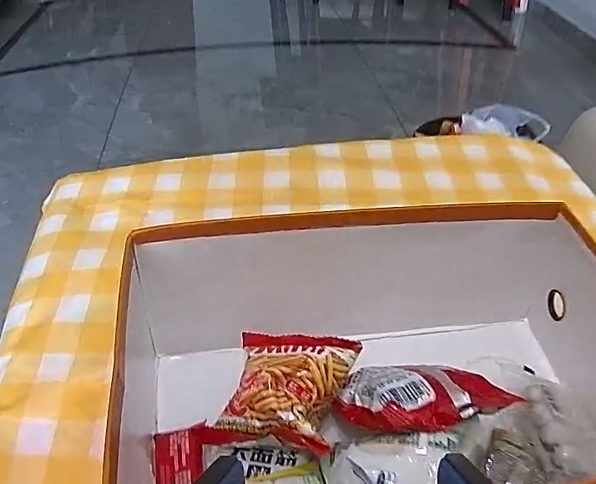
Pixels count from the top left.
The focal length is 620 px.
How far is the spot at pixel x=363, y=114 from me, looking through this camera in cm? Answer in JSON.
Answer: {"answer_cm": 170}
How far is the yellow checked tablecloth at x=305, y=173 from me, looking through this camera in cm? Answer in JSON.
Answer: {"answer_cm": 62}
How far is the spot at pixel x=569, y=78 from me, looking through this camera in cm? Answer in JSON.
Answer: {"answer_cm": 204}
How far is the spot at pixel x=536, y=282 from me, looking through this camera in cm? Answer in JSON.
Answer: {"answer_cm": 43}
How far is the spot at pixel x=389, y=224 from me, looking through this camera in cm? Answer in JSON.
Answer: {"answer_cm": 39}
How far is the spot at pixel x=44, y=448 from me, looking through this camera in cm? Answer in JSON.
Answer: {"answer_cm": 36}
